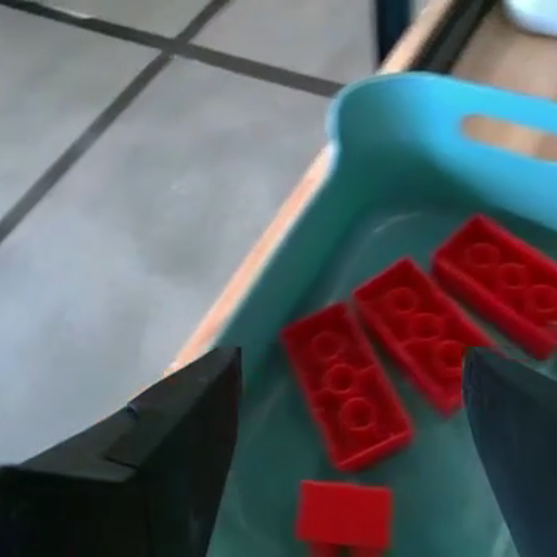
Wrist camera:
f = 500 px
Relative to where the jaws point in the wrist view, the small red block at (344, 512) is 0.076 m down.
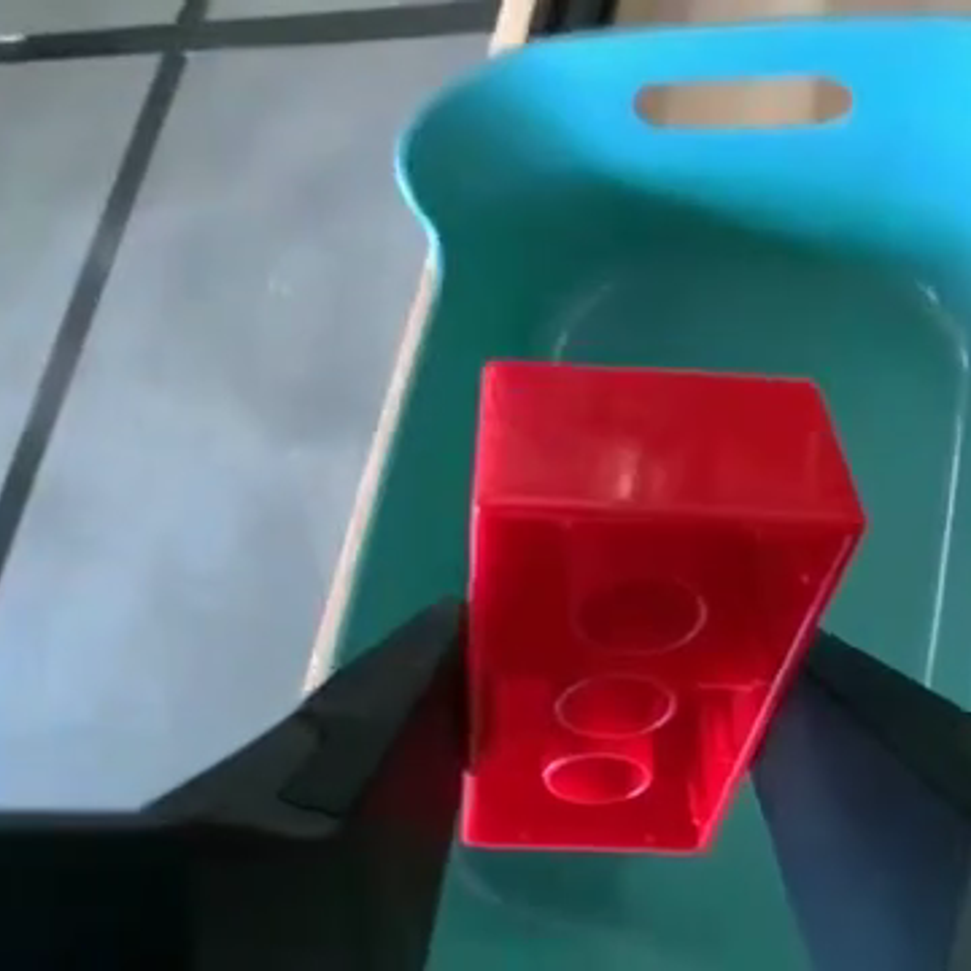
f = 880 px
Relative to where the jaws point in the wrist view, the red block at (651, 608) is 0.020 m up.
